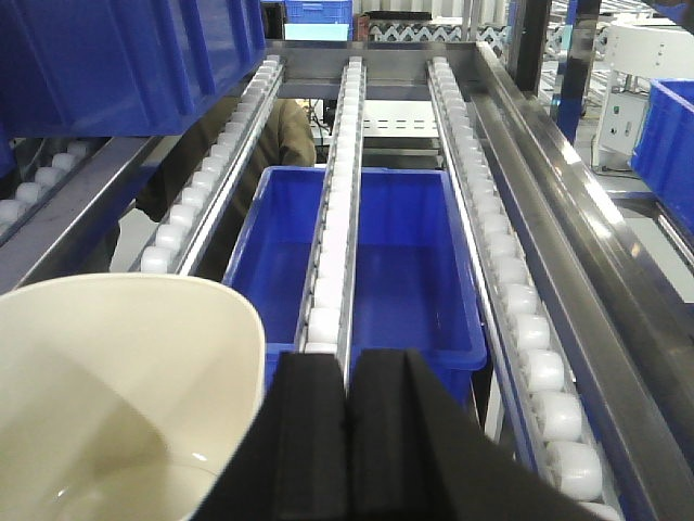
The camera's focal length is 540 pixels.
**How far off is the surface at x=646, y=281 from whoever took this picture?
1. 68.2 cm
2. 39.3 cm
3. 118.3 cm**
2

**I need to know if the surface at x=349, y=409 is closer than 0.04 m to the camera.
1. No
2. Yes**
1

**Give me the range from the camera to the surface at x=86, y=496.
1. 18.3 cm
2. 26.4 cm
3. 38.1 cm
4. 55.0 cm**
2

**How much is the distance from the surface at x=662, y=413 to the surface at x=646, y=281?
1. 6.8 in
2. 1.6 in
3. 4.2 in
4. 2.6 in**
3

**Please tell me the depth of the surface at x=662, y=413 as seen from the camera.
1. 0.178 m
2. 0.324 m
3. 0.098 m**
2

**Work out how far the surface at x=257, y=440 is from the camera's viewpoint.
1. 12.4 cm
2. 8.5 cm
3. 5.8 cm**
2

